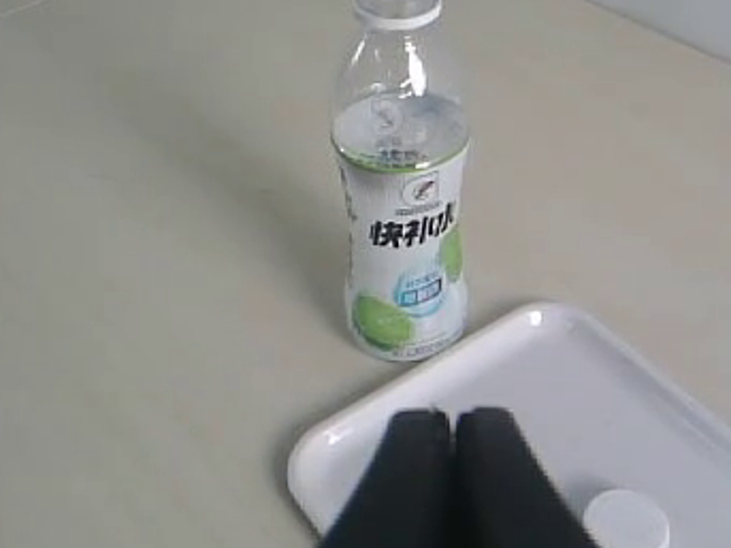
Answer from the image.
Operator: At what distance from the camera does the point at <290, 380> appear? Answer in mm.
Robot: around 574 mm
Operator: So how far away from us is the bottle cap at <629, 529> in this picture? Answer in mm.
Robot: around 485 mm
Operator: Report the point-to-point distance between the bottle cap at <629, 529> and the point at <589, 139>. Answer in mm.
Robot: around 304 mm
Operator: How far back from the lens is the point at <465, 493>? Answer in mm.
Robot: around 98 mm
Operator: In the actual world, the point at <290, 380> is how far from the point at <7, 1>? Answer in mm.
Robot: around 505 mm
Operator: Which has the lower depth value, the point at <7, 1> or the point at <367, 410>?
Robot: the point at <367, 410>
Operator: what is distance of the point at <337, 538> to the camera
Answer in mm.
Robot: around 90 mm
